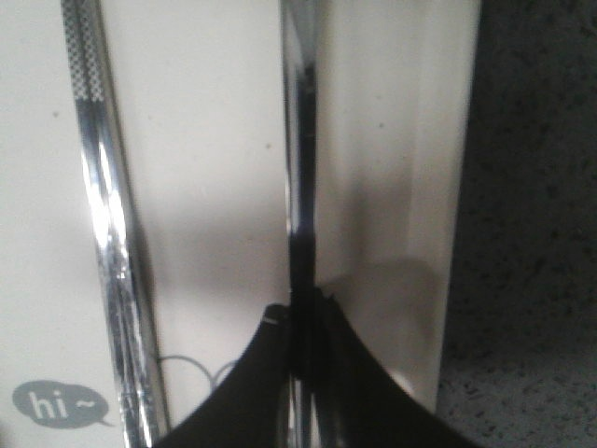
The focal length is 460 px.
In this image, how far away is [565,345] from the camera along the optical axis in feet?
0.410

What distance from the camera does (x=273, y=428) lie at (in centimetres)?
6.5

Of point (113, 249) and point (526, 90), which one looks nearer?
point (526, 90)

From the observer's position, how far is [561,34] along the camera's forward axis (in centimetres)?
10.5

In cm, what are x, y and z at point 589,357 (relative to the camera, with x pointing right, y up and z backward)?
(7.9, -3.9, -12.5)

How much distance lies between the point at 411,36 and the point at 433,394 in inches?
3.82

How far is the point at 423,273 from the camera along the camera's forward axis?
0.122 metres

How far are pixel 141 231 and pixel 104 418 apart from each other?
2.57 inches

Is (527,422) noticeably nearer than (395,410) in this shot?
No

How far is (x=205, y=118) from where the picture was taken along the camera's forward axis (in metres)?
0.117

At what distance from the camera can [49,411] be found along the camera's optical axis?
148 millimetres

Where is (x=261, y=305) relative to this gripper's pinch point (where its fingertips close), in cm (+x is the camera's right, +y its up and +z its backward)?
(-1.3, 0.6, -1.3)

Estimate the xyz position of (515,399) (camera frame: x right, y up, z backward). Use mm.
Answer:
(62, -53, -131)

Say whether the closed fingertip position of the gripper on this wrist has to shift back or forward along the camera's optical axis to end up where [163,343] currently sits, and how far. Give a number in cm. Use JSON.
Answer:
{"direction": "forward", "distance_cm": 2.0}

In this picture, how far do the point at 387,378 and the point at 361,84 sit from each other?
6.7cm

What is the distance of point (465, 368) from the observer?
0.130 m

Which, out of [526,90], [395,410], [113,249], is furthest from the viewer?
[113,249]

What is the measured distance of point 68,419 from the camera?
0.486 ft

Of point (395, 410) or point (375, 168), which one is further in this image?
point (375, 168)

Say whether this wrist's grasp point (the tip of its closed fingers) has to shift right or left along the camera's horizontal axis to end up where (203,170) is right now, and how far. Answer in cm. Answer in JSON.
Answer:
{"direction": "left", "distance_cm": 2.7}

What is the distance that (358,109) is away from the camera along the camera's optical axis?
0.368ft

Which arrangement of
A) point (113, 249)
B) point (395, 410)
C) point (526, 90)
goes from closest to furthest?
point (395, 410) < point (526, 90) < point (113, 249)

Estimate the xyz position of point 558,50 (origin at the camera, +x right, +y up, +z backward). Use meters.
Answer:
(0.060, 0.037, -0.106)

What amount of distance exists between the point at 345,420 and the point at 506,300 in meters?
0.074

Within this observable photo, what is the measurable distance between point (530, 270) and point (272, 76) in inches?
3.25

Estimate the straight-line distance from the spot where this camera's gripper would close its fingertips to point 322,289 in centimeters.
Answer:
1.5

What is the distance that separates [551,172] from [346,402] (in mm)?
79
